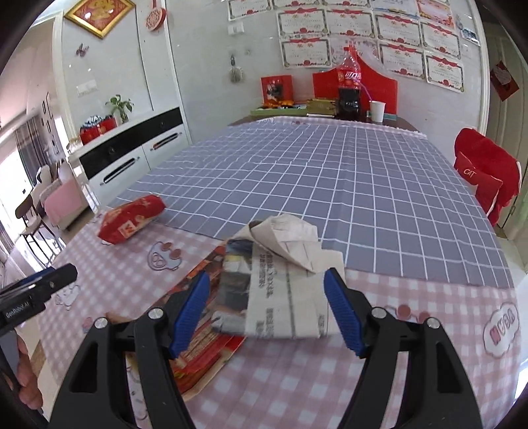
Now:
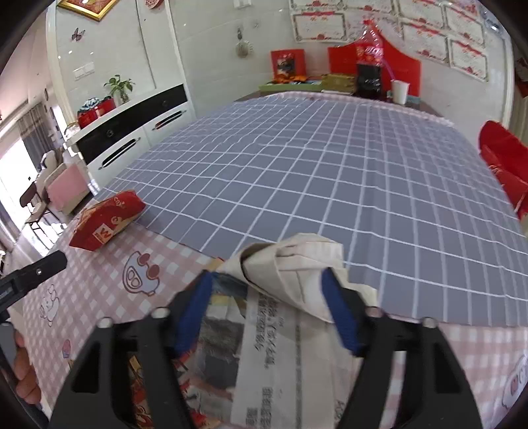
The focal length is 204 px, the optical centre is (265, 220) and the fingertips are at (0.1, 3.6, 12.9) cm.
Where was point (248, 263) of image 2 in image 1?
[254, 229]
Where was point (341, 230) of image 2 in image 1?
[316, 219]
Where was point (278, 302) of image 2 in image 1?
[273, 258]
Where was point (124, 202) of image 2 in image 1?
[150, 202]
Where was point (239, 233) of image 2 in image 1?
[242, 224]
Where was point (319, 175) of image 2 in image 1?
[301, 184]
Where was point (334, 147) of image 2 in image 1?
[314, 162]
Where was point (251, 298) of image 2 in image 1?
[254, 257]
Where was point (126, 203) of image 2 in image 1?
[151, 203]
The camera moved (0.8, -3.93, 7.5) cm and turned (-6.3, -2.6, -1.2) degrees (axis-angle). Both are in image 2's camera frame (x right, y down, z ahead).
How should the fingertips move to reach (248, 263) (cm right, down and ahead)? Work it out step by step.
In image 1: (254, 229)
Lens distortion: small
Without the rotation = (254, 229) rotated by (6.3, 2.6, 1.2) degrees = (263, 206)
Disparity in y = 206 - 263 = -57 px
Pixels from centre = 206 - 220 = -14 px
Depth = (focal length * move down - pixels from centre * move ahead) / disparity = (204 * (-3.93) - (-14) * 7.5) / (-57) = (-801.72 - (-105)) / (-57) = -696.72 / (-57) = 12.2 cm
Right of the camera = (x - centre x) * depth / focal length = (248 - 265) * 12.2 / 204 = -1.0 cm
Down from the camera = (y - centre y) * depth / focal length = (263 - 220) * 12.2 / 204 = 2.6 cm
From the fingertips = (right, down, depth) - fingertips = (-1.0, 2.6, 12.2) - (0.1, 3.6, 12.9) = (-1.1, -1.0, -0.7) cm
If I closed now, would that point be between the fingertips? maybe
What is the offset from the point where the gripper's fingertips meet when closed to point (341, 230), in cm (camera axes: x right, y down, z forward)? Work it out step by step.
In image 1: (316, 219)
Lens distortion: small
Without the rotation = (316, 219) rotated by (6.3, 2.6, 1.2) degrees = (327, 197)
Disparity in y = 197 - 230 = -33 px
Pixels from centre = 197 - 220 = -23 px
Depth = (focal length * move down - pixels from centre * move ahead) / disparity = (204 * (-3.93) - (-23) * 7.5) / (-33) = (-801.72 - (-172.5)) / (-33) = -629.22 / (-33) = 19.1 cm
Right of the camera: about 7.4 cm
Down from the camera: about 1.0 cm
From the fingertips = (right, down, depth) - fingertips = (7.4, 1.0, 19.1) - (0.1, 3.6, 12.9) = (7.3, -2.6, 6.2) cm
If I closed now, would that point be between the fingertips? no
